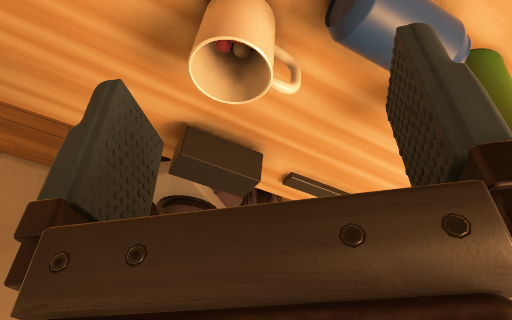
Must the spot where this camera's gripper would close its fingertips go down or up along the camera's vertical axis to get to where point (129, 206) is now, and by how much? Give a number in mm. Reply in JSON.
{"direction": "down", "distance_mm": 41}

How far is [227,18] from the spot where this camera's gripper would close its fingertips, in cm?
18.3

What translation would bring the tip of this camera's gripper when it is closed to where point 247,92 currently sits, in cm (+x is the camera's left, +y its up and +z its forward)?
(1.0, 4.1, 20.2)

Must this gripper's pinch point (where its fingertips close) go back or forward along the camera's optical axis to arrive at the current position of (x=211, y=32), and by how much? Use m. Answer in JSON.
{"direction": "forward", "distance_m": 0.148}

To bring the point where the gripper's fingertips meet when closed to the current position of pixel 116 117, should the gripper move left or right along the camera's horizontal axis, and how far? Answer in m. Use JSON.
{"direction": "left", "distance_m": 0.050}

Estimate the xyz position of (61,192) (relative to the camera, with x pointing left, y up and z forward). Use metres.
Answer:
(0.053, -0.009, 0.093)

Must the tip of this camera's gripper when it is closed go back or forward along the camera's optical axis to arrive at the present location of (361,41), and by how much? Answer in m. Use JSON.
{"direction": "forward", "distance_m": 0.150}

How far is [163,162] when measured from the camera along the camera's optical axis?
0.91 meters

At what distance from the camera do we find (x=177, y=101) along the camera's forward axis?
450 millimetres

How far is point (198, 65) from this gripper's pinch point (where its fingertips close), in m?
0.21

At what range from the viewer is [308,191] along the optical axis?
588mm

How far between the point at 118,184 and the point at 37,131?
6.683 ft

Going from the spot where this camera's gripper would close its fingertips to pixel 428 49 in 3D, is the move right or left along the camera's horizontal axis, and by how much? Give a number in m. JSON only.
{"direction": "right", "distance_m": 0.047}

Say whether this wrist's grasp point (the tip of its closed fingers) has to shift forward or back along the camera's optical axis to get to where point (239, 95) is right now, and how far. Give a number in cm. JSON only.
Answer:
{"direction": "forward", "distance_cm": 20.3}

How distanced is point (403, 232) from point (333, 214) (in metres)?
0.01

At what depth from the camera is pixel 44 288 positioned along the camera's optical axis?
0.07 metres

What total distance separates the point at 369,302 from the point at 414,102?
62 mm

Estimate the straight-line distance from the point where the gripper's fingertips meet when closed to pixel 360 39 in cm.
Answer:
18.6

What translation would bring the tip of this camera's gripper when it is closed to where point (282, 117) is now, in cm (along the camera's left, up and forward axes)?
(-3.4, 3.3, 32.8)

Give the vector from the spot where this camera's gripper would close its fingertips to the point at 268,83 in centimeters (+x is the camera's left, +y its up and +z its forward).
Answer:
(-1.0, 4.4, 17.5)
